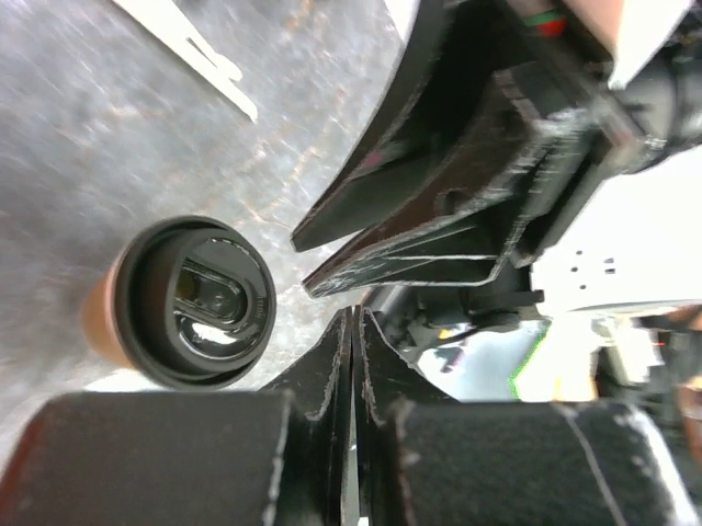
Q: Could you estimate how far pixel <538, 190> is from the camera?
Options: 7 cm | 23 cm | 13 cm | 4 cm
A: 13 cm
Q: How far back from the lens is pixel <542, 240>?
Options: 29 cm | 16 cm
A: 16 cm
Q: Camera distance of pixel <215, 42>?
Options: 18 cm | 37 cm
A: 37 cm
Q: Range to pixel <668, 509>? A rough figure will do.
A: 3 cm
Q: What's the additional depth of pixel <408, 47> compared with pixel <641, 54>? A rough figure will do.
A: 3 cm
